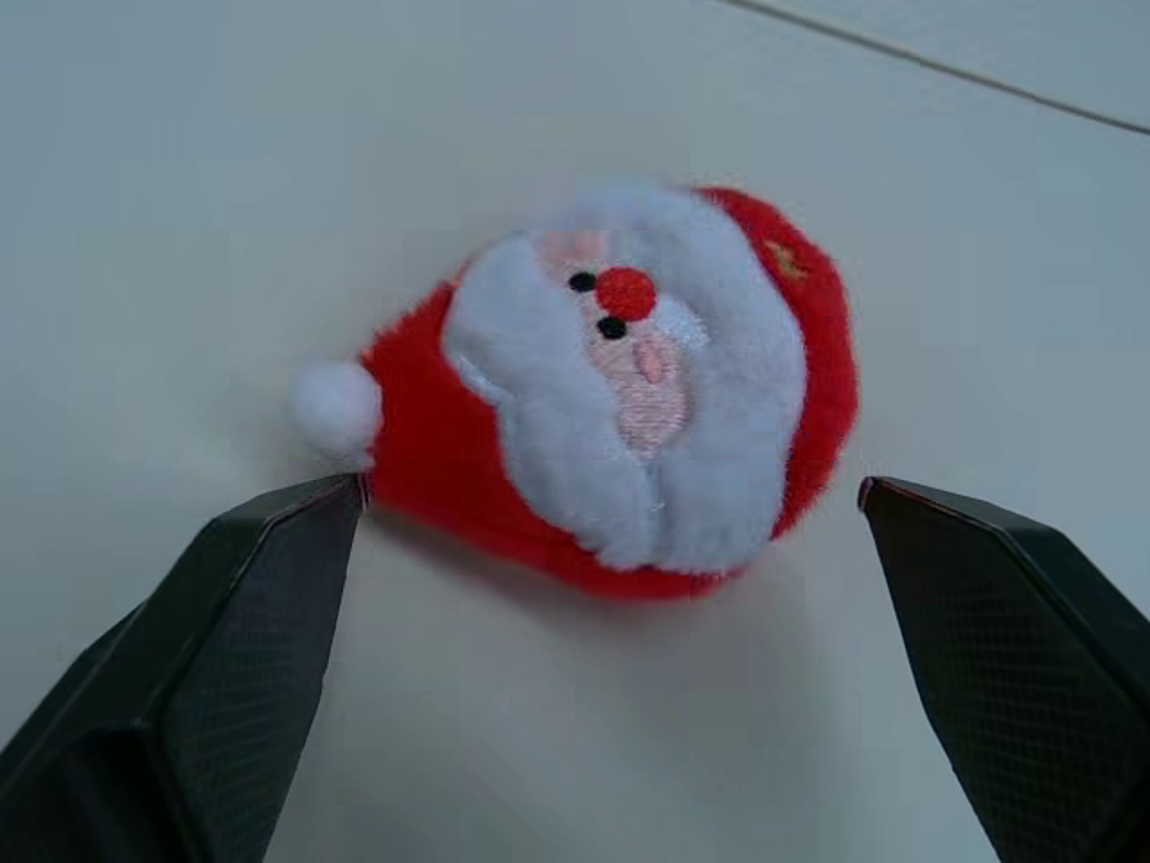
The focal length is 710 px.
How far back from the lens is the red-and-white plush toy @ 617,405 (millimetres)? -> 104 millimetres
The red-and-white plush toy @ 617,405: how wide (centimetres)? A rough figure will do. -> 8 centimetres
